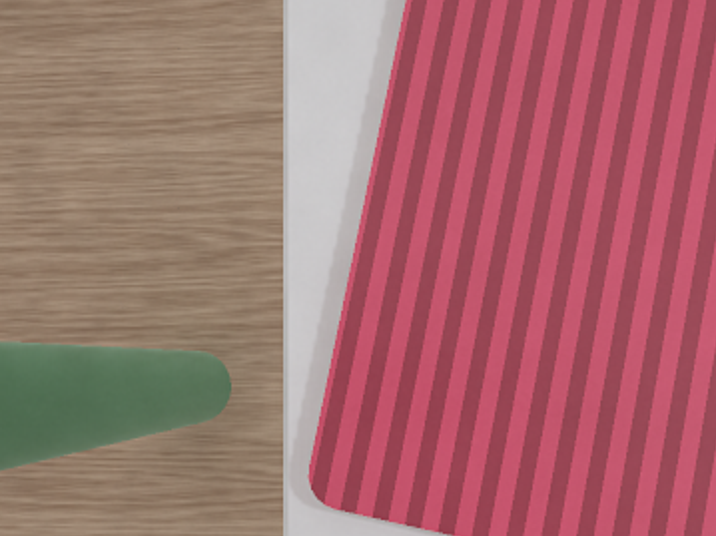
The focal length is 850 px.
Point 252,96 appears at a camera distance of 1098 millimeters.
Point 74,4 and point 701,240 are 1075 millimeters apart.
The depth at point 701,240 is 235 millimeters.
When point 304,413 and point 74,4 are compared by distance to the camera, the closer is point 304,413.
In this photo, of point 16,501 and point 334,493, the one closer to the camera is point 334,493.
Seen from the camera, point 573,503 lies at a depth of 231 millimeters.
